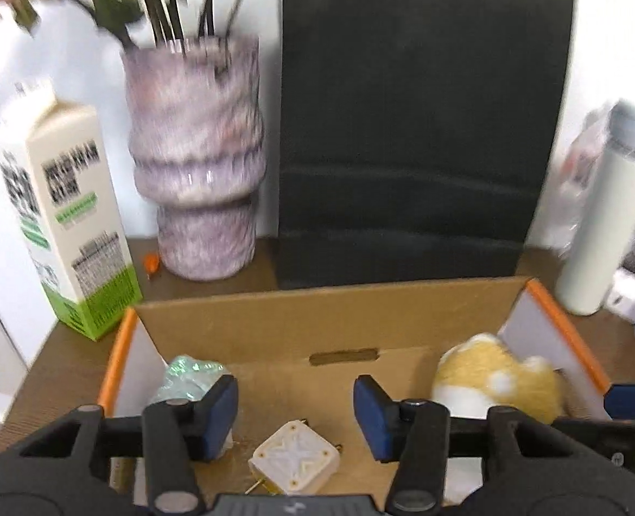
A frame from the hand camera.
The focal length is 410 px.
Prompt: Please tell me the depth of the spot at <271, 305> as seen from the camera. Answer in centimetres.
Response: The depth is 29.4 cm.

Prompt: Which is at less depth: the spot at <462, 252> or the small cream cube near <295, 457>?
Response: The small cream cube near <295, 457> is closest.

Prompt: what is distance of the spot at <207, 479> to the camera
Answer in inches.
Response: Estimated at 9.1 in.

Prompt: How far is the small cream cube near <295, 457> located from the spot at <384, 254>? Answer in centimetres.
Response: 22.7 cm

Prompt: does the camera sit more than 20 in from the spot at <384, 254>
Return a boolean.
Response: False

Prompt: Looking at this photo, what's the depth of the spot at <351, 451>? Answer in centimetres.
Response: Estimated at 25.8 cm.

